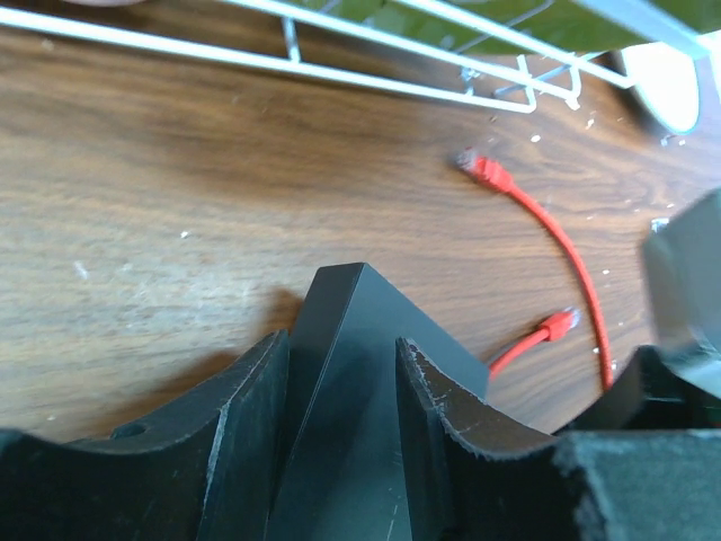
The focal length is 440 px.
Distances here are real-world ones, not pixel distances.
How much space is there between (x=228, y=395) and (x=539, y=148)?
29.9 centimetres

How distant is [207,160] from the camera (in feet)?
0.570

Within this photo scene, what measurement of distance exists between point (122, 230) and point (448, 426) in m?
0.132

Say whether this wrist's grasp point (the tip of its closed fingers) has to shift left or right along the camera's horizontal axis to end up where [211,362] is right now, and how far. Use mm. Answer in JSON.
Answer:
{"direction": "left", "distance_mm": 49}

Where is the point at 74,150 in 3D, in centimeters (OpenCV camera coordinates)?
(-9.9, -4.2, 14.7)

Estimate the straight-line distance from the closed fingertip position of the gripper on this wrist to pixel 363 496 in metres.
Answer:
0.052

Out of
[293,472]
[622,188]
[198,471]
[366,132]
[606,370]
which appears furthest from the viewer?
[622,188]

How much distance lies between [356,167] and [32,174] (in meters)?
0.130

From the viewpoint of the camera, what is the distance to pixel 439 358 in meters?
0.182

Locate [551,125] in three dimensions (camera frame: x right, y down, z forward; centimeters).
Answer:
(14.1, -11.4, 33.6)

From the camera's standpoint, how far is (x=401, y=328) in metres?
0.165

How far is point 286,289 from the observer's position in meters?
0.184

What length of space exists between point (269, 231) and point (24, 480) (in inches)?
6.07

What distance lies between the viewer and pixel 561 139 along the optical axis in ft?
1.118

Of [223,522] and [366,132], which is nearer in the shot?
[223,522]

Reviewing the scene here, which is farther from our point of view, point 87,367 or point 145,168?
point 145,168

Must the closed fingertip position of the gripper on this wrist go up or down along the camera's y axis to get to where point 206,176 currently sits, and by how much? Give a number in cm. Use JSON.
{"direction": "up", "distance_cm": 6.3}

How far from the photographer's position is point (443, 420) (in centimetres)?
8.0

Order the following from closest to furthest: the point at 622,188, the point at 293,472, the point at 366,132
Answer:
1. the point at 293,472
2. the point at 366,132
3. the point at 622,188

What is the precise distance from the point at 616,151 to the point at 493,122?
178 millimetres

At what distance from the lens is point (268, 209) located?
18.5cm

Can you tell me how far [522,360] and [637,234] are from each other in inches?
8.35

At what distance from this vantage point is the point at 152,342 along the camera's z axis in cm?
15.1

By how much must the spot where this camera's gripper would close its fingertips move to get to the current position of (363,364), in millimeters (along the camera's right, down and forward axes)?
(7, 7, 3)

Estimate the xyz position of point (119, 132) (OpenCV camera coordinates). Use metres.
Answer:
(-0.089, -0.051, 0.156)

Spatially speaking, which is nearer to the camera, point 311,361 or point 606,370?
point 311,361

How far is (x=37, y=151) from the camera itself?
0.462 ft
